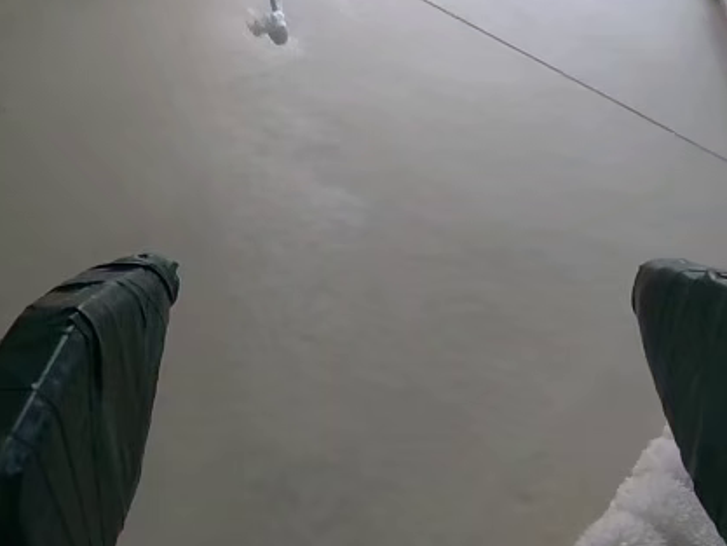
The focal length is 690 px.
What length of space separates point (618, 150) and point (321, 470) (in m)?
0.196

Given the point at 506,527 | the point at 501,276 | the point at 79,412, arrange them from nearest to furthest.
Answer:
the point at 79,412
the point at 506,527
the point at 501,276

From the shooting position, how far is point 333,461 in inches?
6.83

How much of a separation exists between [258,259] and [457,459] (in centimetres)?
8.7

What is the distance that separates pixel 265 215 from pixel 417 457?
0.099 meters

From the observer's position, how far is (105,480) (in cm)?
7.6

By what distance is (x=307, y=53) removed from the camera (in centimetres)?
30.9

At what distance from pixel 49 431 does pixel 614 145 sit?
27.7 cm

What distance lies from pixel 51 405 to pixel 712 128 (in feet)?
1.057

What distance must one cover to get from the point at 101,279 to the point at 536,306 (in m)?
0.163

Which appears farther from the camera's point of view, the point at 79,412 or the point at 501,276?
the point at 501,276

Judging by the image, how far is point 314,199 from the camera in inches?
9.57

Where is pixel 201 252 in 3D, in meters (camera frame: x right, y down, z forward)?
(-0.052, -0.007, 0.219)

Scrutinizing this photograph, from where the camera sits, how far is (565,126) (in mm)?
299

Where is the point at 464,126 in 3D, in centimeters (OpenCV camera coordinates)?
(4.2, -6.2, 28.7)

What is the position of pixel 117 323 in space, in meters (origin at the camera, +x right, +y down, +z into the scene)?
(-0.029, 0.006, 0.080)

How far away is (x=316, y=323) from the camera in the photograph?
0.671ft

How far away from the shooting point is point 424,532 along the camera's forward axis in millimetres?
165

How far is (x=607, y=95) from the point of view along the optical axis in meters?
0.322

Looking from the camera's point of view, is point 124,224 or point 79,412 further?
point 124,224

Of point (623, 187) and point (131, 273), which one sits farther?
point (623, 187)

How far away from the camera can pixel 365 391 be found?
0.190 m

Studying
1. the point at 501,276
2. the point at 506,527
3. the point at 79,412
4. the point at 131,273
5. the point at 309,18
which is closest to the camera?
the point at 79,412
